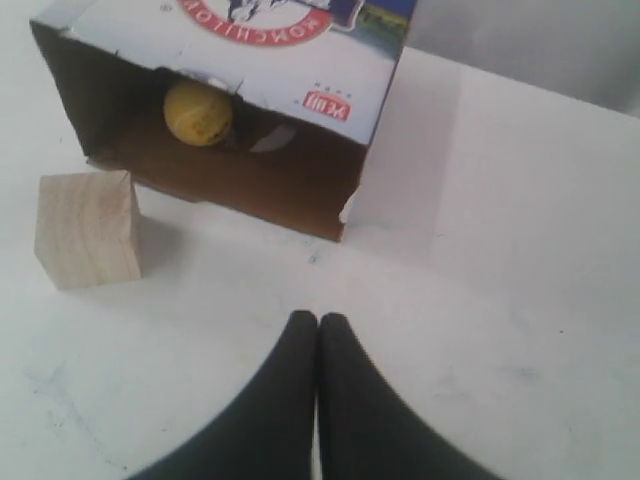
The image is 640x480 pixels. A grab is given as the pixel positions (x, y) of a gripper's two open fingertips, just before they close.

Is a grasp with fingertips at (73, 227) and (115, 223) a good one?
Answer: No

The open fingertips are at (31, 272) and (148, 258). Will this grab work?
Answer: Yes

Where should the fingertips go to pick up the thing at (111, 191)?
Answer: [[32, 234], [152, 225]]

